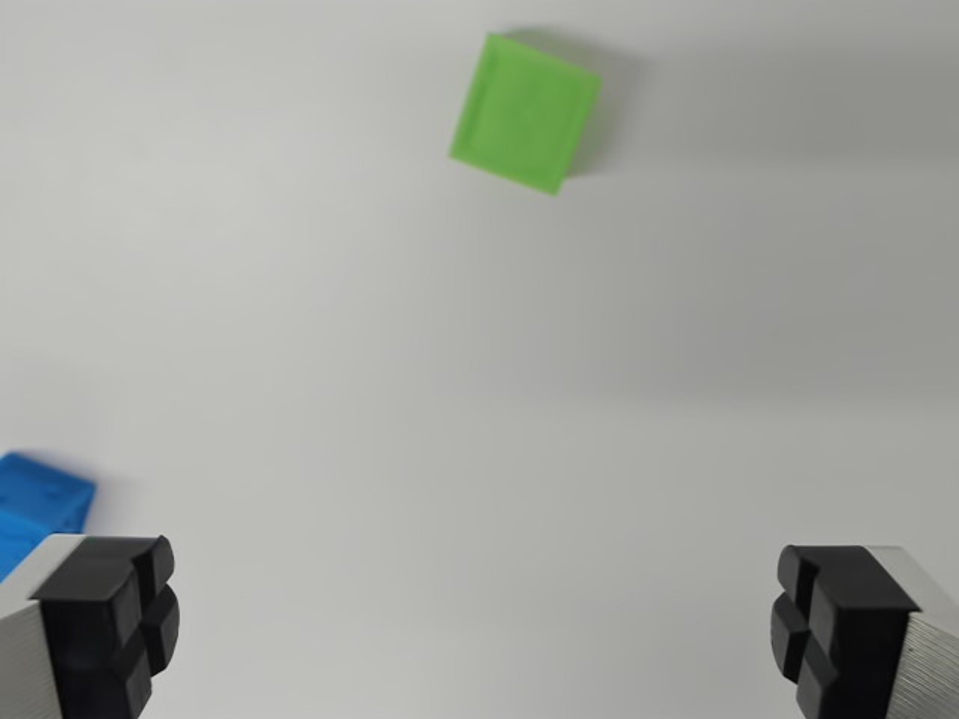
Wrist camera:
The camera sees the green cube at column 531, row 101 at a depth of 0.34 meters.
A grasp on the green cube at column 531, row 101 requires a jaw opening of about 0.05 meters.
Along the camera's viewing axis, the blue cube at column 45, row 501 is 0.43 meters out.
